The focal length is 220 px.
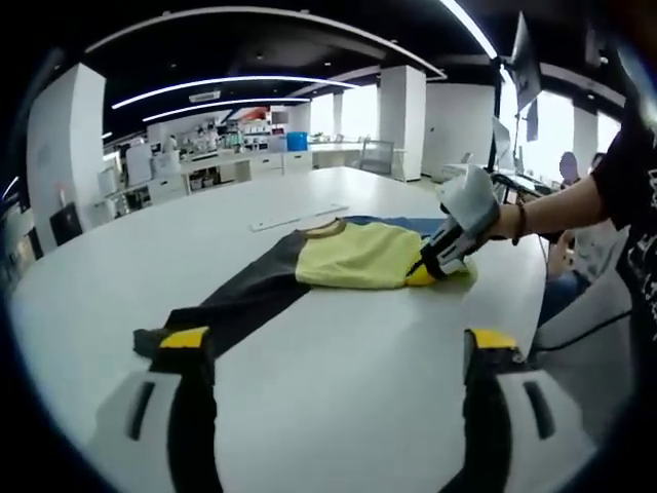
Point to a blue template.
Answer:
[404,222]

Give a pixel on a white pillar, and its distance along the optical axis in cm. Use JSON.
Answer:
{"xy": [402, 118], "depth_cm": 394.6}

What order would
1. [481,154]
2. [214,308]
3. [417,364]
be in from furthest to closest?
[481,154] → [214,308] → [417,364]

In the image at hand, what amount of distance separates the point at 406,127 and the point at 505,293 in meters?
4.615

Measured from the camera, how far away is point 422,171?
5.234 meters

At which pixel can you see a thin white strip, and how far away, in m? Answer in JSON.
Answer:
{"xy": [298, 218], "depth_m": 0.574}

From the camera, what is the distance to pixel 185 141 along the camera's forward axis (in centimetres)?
465.7

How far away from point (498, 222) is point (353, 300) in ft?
0.780

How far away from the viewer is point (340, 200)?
709 mm

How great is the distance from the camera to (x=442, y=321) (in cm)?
26.2

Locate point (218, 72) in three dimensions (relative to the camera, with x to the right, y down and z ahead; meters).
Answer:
(-2.681, -3.814, 3.227)

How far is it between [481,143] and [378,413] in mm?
5390

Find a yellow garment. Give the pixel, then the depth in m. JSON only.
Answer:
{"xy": [360, 256], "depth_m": 0.378}

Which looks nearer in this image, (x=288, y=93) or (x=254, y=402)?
(x=254, y=402)

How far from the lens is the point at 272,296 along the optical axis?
0.307 m

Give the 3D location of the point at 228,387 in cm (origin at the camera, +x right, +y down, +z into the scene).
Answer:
(-11.7, 15.9, 17.3)

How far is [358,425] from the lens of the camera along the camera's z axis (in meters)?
0.148

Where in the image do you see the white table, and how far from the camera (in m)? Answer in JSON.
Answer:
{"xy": [339, 411], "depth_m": 0.162}

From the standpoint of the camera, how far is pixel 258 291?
313mm

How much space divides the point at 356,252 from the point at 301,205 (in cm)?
32.4

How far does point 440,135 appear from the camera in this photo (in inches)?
178.12

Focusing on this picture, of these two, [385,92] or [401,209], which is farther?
[385,92]
